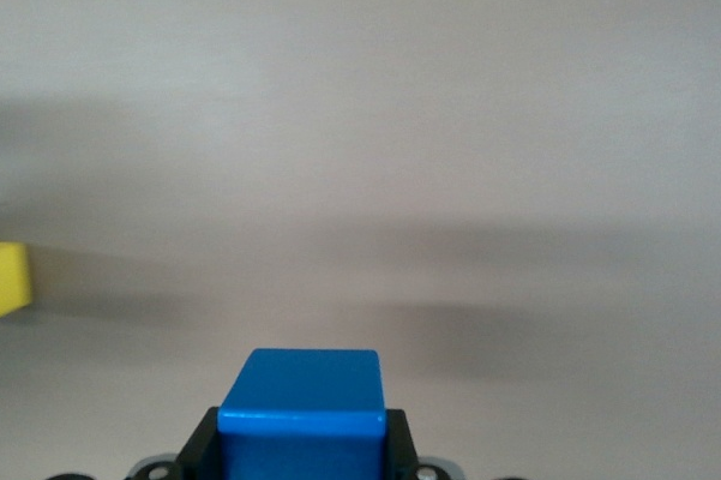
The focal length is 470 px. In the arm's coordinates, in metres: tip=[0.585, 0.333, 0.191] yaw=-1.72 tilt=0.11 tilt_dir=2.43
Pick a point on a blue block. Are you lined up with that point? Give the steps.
Blue block: at (302, 445)
Spot straight below the gripper: (309, 434)
Error right in the picture ≈ 0.001 m
Error up in the picture ≈ 0.012 m, after correcting for the viewing angle (in raw pixels, the point is below the landing spot)
Picture right, in the arm's axes = (cos(yaw), sin(yaw)) = (cos(-1.72), sin(-1.72)) = (-0.149, -0.989)
Picture up, in the arm's axes = (-sin(yaw), cos(yaw)) = (0.989, -0.149)
Move = error right · picture right + error up · picture up = 0.001 · (-0.149, -0.989) + 0.012 · (0.989, -0.149) = (0.012, -0.003) m
Goal = tip + move = (0.585, 0.333) + (0.012, -0.003) = (0.597, 0.330) m
Length of the move = √(0.012² + (-0.003)²) = 0.012 m
Lined up (within 0.02 m)? 0.012 < 0.02, so yes
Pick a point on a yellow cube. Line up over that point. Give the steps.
Yellow cube: at (0, 282)
Spot straight below the gripper: (309, 434)
Error right in the picture ≈ -0.243 m
Error up in the picture ≈ 0.015 m
Picture right, in the arm's axes = (cos(yaw), sin(yaw)) = (cos(-1.72), sin(-1.72)) = (-0.149, -0.989)
Picture up, in the arm's axes = (-sin(yaw), cos(yaw)) = (0.989, -0.149)
Move = error right · picture right + error up · picture up = -0.243 · (-0.149, -0.989) + 0.015 · (0.989, -0.149) = (0.051, 0.238) m
Goal = tip + move = (0.585, 0.333) + (0.051, 0.238) = (0.636, 0.571) m
Length of the move = √(0.051² + 0.238²) = 0.243 m
Already lined up (within 0.02 m)? 0.243 ≥ 0.02, so no
